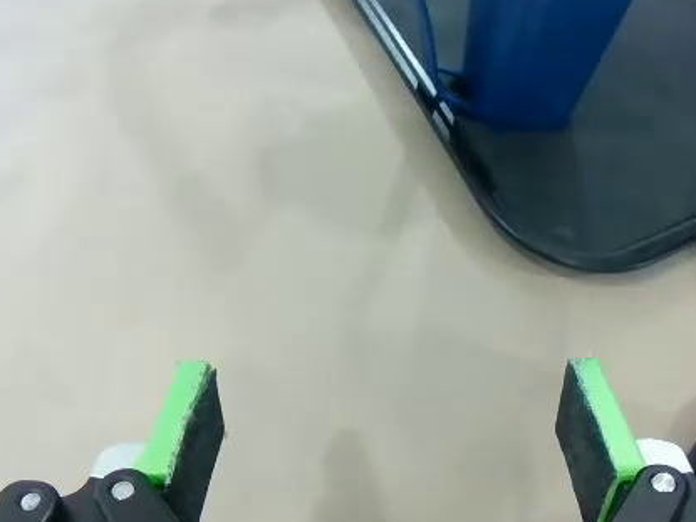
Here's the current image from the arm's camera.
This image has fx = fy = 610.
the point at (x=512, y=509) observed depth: 207 millimeters
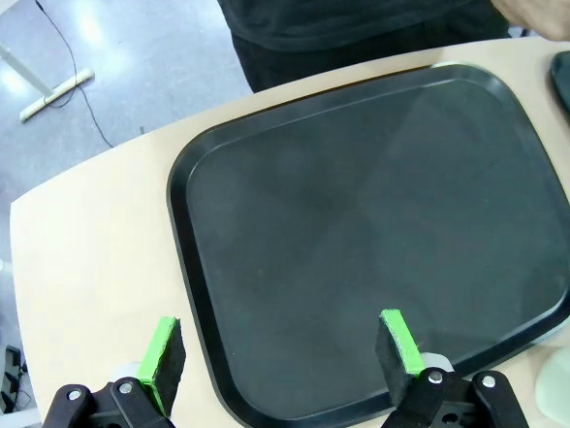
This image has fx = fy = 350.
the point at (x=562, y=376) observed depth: 222 millimeters
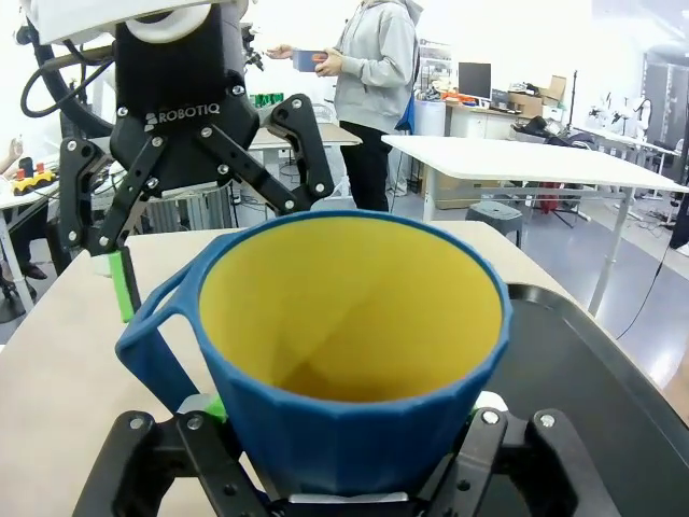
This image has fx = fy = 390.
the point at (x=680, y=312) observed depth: 1781 millimeters
